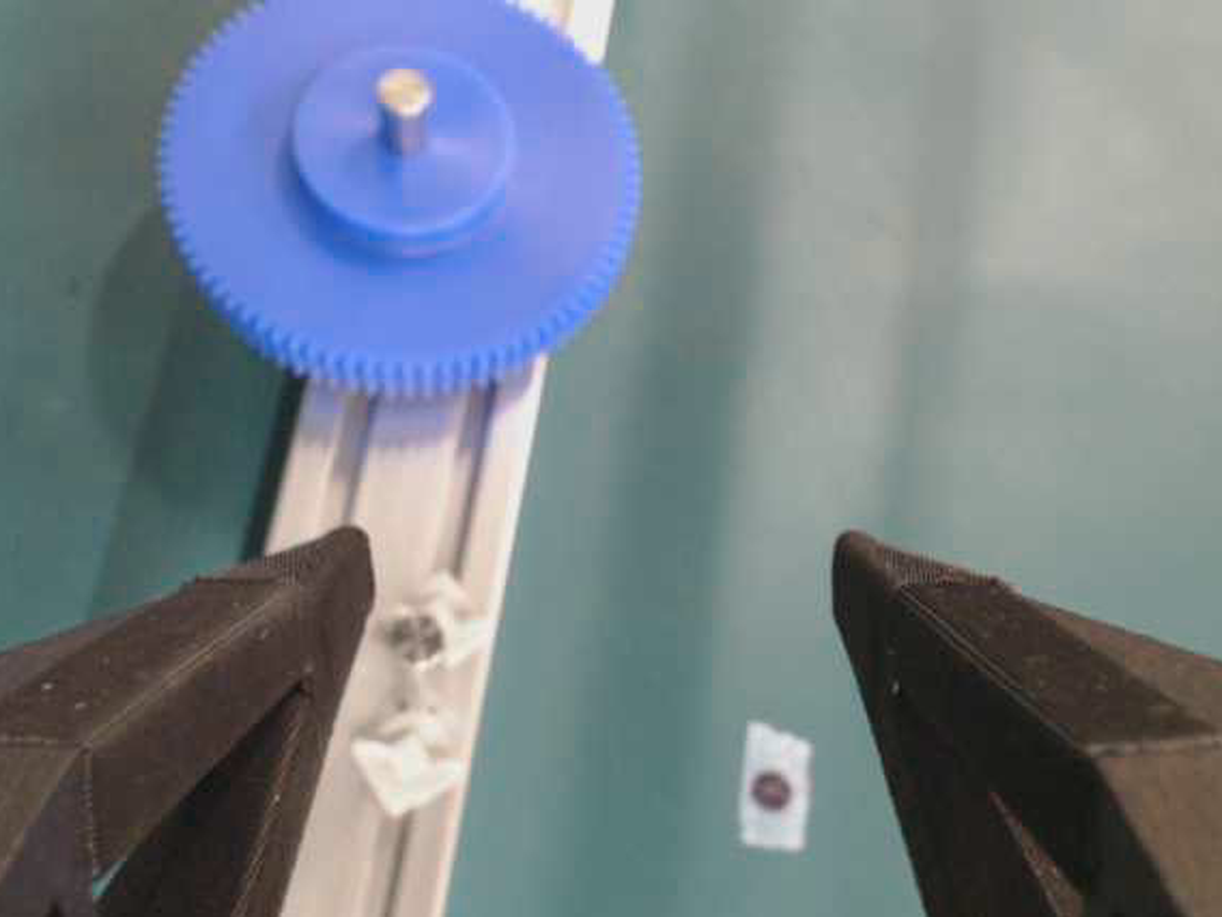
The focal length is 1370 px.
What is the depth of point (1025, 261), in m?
0.43
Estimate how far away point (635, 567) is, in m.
0.37
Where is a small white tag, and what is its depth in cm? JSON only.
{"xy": [775, 784], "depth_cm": 35.3}
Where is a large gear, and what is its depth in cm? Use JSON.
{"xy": [392, 267], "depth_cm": 32.9}
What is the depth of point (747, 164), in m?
0.42
